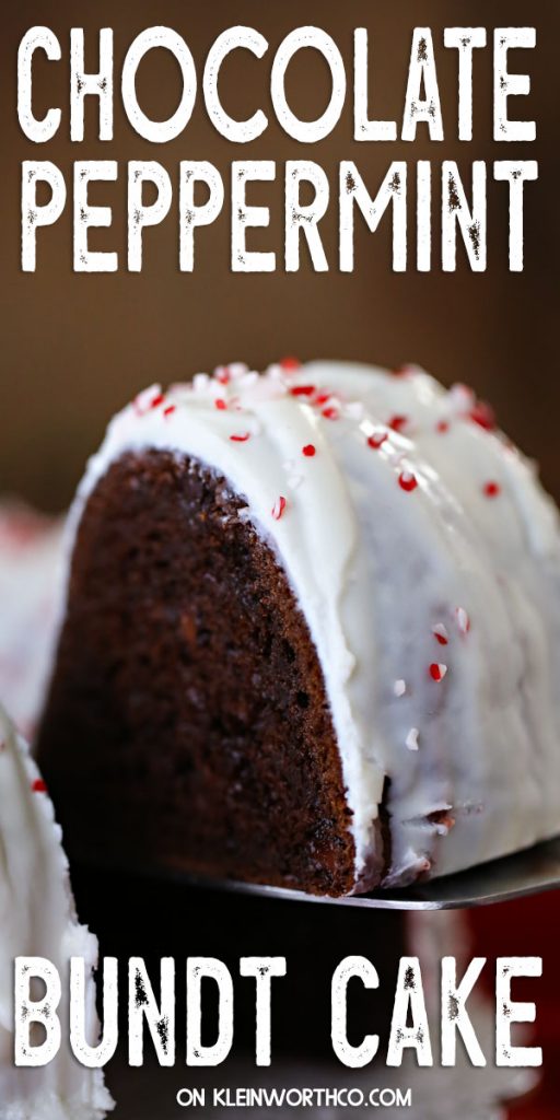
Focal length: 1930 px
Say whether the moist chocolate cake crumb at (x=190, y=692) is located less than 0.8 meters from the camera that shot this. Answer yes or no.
Yes.
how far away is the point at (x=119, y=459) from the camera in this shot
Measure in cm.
36.0 centimeters.
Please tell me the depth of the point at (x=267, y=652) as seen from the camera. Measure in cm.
33.0 centimeters.
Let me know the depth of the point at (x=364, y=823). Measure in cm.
31.3 centimeters.
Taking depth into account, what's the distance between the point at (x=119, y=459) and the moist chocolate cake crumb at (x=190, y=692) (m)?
0.046 meters.
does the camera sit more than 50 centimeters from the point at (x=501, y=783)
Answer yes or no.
No.
